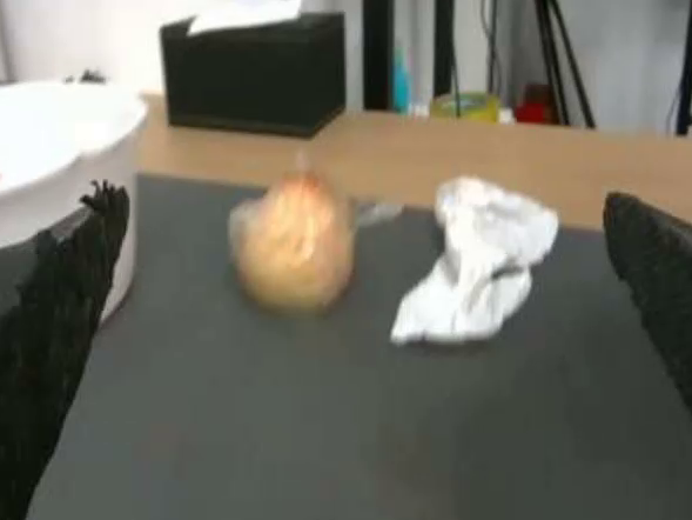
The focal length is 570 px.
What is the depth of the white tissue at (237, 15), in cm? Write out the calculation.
True size ~ 13.8 cm
Opposite edges: (192, 22), (301, 6)
Size in the image = sqrt((301 - 192)**2 + (22 - 6)**2) = 110 px
Distance = focal length * true size / size in the image = 570 * 13.8 / 110 = 71.5 cm
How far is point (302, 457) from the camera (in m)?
0.277
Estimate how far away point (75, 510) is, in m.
0.255
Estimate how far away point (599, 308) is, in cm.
36.3
